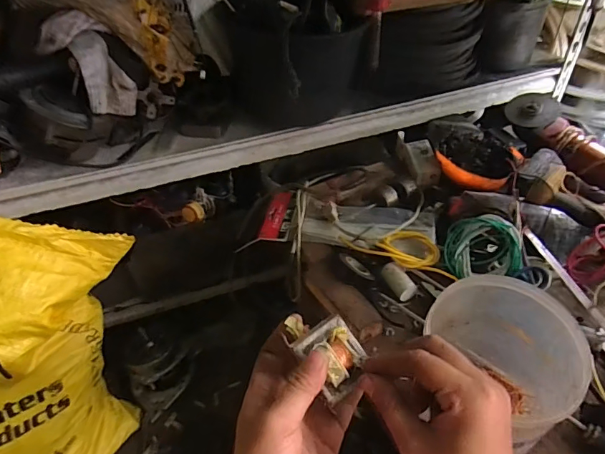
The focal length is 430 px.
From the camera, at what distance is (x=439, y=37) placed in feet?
2.509

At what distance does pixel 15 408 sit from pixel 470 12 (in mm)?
951

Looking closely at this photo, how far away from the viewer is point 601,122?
0.930 metres

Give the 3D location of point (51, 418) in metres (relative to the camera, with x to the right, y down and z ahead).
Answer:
(-0.367, 0.280, 0.641)

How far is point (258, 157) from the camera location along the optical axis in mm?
777

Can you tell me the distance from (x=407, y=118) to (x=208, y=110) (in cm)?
37.3

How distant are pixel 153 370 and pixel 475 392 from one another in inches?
27.94

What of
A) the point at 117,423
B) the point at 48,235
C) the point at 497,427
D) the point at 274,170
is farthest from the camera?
the point at 274,170

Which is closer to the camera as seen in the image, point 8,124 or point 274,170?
point 8,124

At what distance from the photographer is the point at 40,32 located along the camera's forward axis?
2.093ft

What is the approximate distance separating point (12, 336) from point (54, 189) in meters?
0.239

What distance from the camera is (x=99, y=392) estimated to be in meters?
0.805

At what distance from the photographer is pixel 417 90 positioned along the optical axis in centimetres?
81.1

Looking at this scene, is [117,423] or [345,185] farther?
[117,423]

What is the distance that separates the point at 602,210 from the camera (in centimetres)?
63.6

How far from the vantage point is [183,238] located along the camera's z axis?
877 millimetres

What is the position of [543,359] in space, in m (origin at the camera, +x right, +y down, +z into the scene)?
(0.240, 0.131, 0.422)

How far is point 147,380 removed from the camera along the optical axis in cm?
82.0

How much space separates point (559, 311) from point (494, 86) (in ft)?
2.013

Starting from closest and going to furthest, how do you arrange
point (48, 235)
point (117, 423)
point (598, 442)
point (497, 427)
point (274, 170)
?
point (497, 427), point (598, 442), point (48, 235), point (117, 423), point (274, 170)

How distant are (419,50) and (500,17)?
0.173 metres

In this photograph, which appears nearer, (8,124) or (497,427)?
(497,427)

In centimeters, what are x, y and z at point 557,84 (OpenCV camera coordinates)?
(53.6, -29.9, 89.1)
